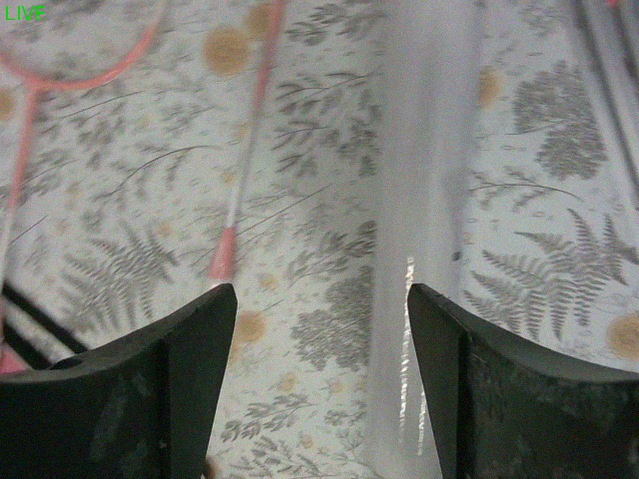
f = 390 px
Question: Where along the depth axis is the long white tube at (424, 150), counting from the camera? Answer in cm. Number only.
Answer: 31.4

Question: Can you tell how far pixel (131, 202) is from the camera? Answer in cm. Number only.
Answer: 36.0

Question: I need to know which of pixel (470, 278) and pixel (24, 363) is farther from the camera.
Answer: pixel (24, 363)

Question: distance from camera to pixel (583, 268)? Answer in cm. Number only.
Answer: 31.4

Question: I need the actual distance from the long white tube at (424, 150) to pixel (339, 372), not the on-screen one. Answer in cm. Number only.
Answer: 21.2

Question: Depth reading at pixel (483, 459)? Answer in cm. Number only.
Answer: 8.0

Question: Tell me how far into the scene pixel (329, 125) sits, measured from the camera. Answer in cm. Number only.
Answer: 32.1

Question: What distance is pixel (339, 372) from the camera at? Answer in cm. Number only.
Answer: 36.3

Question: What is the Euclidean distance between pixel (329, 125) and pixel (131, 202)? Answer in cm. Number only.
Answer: 19.6

